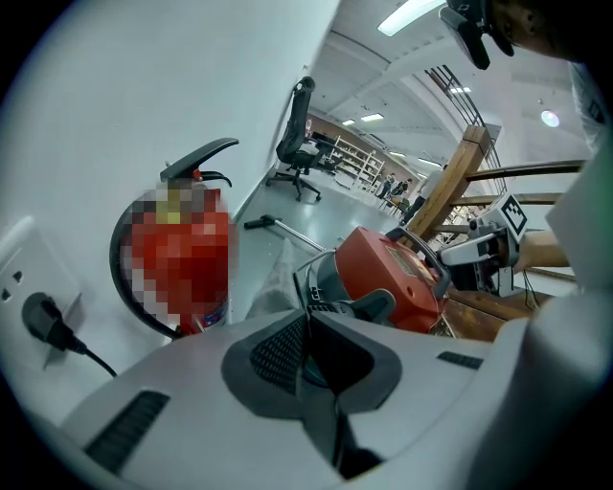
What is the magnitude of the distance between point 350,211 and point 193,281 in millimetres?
2007

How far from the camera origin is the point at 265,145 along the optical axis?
930mm

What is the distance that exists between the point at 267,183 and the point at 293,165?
1.079 ft

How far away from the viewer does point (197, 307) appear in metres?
0.16

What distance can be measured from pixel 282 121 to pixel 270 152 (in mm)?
345

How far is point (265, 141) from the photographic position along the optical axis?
862mm

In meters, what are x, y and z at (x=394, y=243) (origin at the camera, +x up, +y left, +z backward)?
(-0.003, -0.163, -0.246)

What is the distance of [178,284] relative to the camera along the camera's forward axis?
0.12 m

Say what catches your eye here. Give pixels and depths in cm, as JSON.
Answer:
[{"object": "office chair", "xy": [295, 134], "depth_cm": 113.2}, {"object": "pale grey dust bag", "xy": [276, 281], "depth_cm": 13.0}]

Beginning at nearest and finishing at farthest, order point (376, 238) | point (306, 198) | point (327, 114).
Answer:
point (376, 238) → point (306, 198) → point (327, 114)

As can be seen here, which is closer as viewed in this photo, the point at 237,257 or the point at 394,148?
the point at 237,257

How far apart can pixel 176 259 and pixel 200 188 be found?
0.07 m

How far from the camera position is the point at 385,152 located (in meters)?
4.38

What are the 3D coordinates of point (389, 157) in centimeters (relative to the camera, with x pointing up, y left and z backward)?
(305.9, -296.9, -435.8)

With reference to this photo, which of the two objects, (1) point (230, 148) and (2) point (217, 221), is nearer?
(2) point (217, 221)

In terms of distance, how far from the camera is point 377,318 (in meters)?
0.13

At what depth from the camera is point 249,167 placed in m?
0.70

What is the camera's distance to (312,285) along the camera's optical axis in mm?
241
